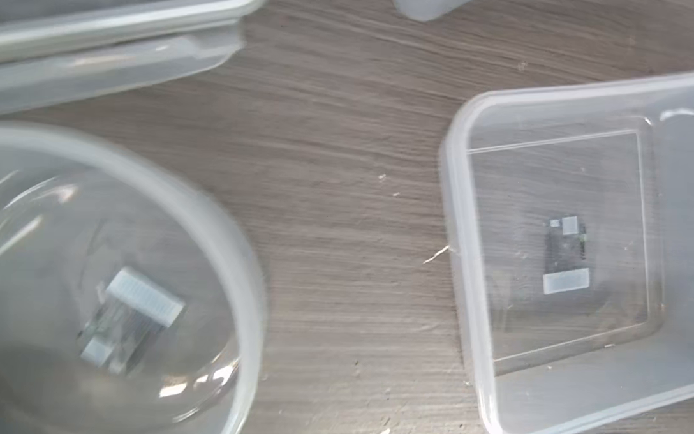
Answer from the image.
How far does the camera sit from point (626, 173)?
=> Its depth is about 266mm.
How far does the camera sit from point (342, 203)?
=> Its depth is about 265mm.
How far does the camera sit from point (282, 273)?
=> Its depth is about 266mm.
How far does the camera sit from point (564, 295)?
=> Its depth is about 268mm.
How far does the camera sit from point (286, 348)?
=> Its depth is about 268mm.
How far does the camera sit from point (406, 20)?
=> Its depth is about 263mm.
